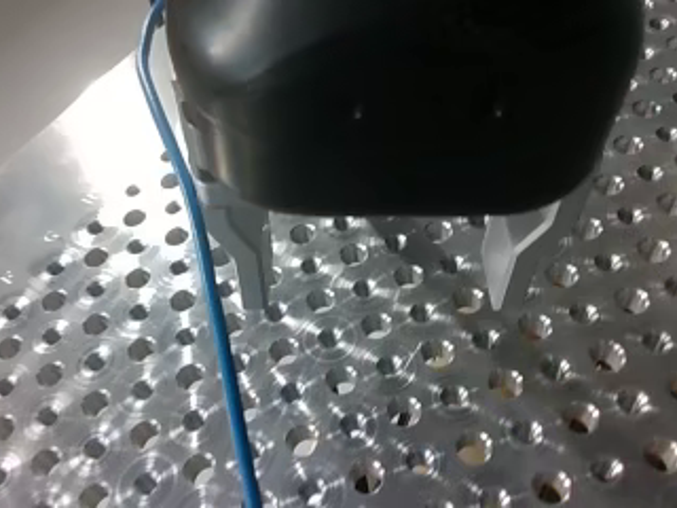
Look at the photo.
Q: Estimate how far from the lens point (170, 106) is. (Unit: inches) A rough figure will do. Leave out the unit.
A: 10
Q: Length of the straight line joining the desk at (561, 424) and point (623, 147), in inches? A rough figure will do. Leave out the unit.
A: 4
Q: I'd like the distance from the camera to the desk at (561, 424). (Unit: inches) A rough figure will do. Leave out the unit.
A: 6
Q: distance from camera to point (30, 210), in inches? A rough figure will do. Leave out the unit.
A: 10
Q: What distance is point (612, 392) from the camera at, in inches? A rough figure will do. Leave out the unit.
A: 7
Q: Which sits in front relative to the camera, point (623, 147) or point (56, 96)?
A: point (623, 147)
Q: What's the as-the-crow-flies distance from point (56, 96) to point (113, 166), in inches? A rough figure will do. Leave out the unit.
A: 3
Q: Please tell me the depth of point (229, 265) as seen from the camera. (Unit: inches) A rough figure will do. Leave out the unit.
A: 8
